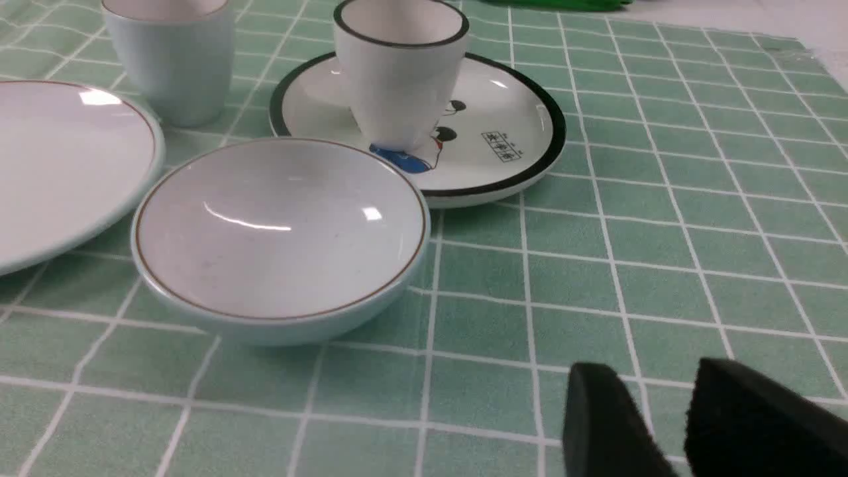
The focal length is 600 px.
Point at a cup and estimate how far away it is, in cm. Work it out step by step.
Location: (378, 42)
Edge pixels: (342, 75), (457, 75)
Size in the image = 457 − 342 = 115 px
Actual size ≈ 6.7 cm
Distance = focal length × actual size / size in the image = 600 × 6.7 / 115 = 35.0 cm
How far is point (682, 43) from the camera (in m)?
0.56
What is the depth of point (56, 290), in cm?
28.4
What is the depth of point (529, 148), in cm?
38.7
